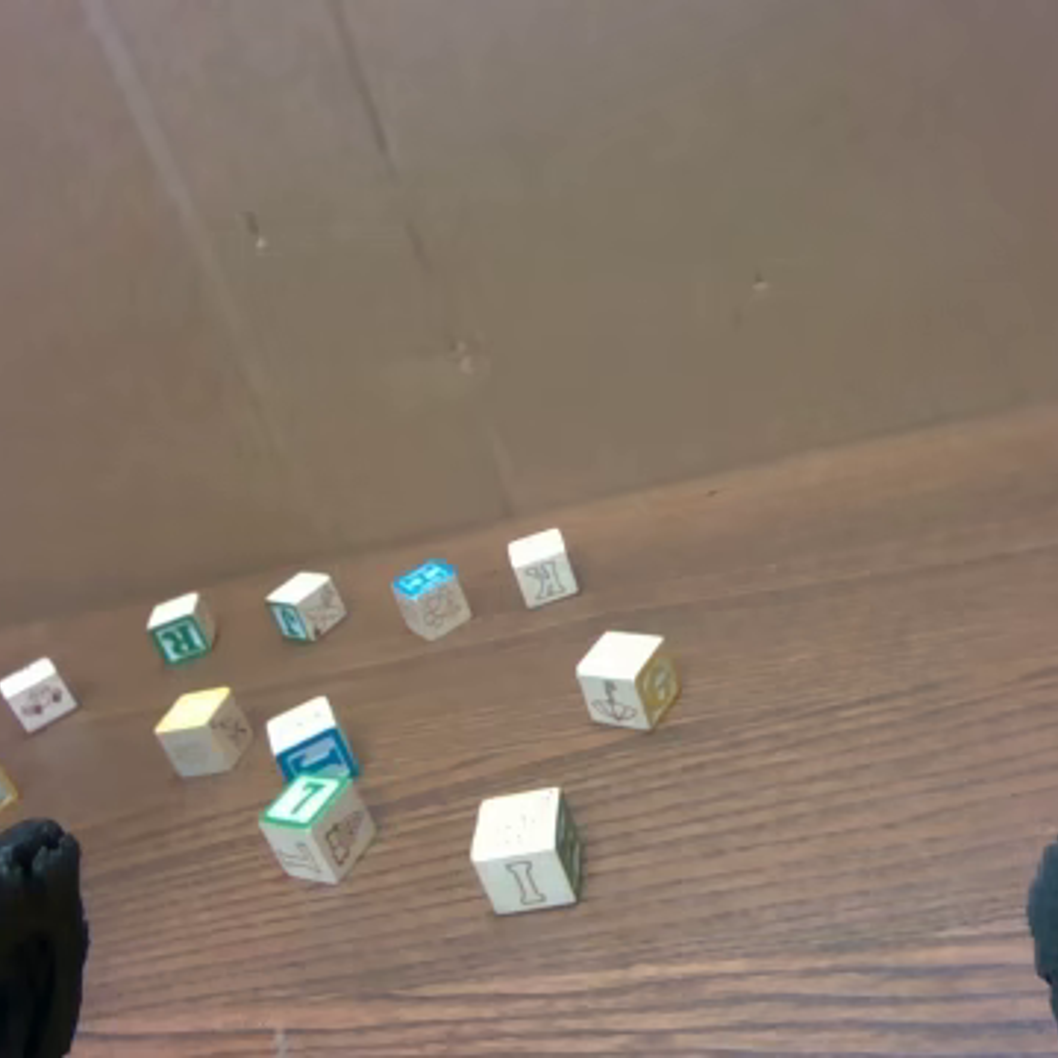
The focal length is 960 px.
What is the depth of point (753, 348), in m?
0.595
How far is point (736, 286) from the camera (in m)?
0.579
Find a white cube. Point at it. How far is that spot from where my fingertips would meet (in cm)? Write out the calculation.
Where the fingertips would meet: pixel (577, 875), depth ≈ 9.5 cm
White cube: pixel (524, 841), depth ≈ 32.8 cm
Forward = object depth − fingertip depth = 32.8 − 9.5 = 23.3 cm
Right of the fingertips ≈ -1.9 cm
Down from the fingertips ≈ 7.4 cm
Total distance = √(forward² + right² + down²) = √(23.3² + (-1.9)² + 7.4²) = 24.5 cm
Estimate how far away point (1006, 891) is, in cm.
29.0
